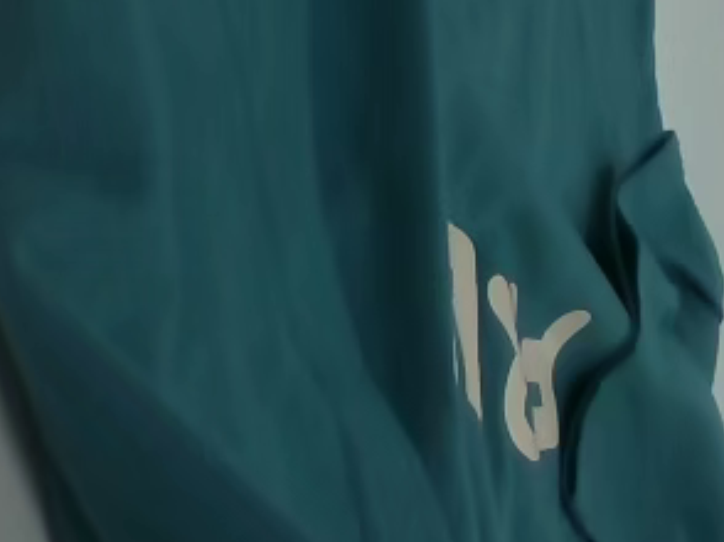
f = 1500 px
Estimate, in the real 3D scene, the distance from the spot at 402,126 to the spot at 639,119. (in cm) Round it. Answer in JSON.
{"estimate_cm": 32}

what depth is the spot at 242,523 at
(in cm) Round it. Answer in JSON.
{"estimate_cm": 21}

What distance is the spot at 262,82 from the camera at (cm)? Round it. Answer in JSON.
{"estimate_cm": 28}

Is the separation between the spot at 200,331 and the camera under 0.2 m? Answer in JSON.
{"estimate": false}

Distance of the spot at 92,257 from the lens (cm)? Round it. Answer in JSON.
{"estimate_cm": 21}

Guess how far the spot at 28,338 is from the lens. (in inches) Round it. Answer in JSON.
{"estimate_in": 8}

